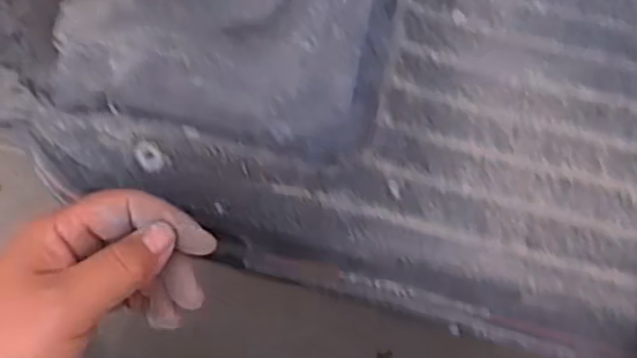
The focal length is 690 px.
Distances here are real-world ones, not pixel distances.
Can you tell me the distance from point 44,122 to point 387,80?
0.190m

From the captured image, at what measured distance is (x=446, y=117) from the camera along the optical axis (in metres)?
0.405

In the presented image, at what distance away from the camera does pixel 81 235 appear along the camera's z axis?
29.0 cm

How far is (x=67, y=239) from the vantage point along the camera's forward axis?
0.942 ft

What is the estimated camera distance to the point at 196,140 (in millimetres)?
355

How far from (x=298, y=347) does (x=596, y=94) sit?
397 millimetres

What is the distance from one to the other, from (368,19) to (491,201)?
11.9 centimetres

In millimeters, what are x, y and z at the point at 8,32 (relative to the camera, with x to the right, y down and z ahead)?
(-187, -89, 395)

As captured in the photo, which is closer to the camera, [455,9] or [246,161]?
[246,161]

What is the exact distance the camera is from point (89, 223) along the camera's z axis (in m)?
0.292

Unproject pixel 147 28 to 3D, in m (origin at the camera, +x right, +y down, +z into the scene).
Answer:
(-0.087, -0.076, 0.340)

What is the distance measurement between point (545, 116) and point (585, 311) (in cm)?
11.0

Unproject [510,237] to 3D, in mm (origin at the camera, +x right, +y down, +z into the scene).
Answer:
(101, 32, 396)

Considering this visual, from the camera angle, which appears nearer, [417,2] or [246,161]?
[246,161]

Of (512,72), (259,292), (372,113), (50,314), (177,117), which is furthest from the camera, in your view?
(259,292)

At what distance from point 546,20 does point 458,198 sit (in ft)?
0.409

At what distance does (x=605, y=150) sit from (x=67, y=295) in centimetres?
30.3

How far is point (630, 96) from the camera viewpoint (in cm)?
42.8

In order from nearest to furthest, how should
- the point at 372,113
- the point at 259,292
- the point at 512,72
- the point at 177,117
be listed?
the point at 177,117
the point at 372,113
the point at 512,72
the point at 259,292

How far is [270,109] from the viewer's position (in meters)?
0.352

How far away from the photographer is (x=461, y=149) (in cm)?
40.3

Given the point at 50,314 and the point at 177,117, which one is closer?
the point at 50,314

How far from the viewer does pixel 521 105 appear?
1.375 ft
